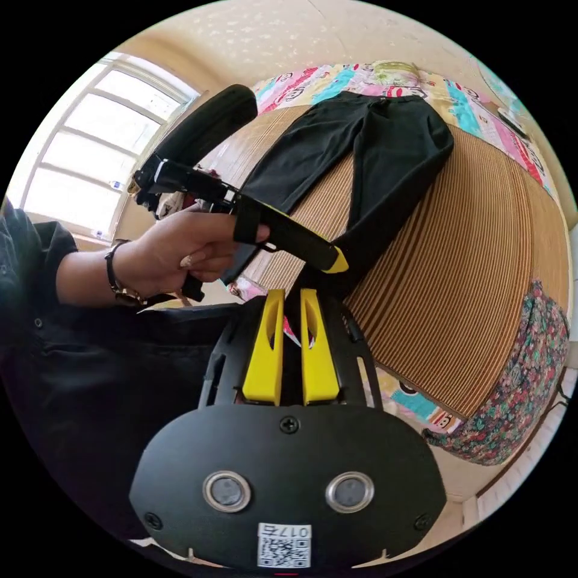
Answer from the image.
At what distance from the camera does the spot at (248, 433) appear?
Approx. 0.041 meters
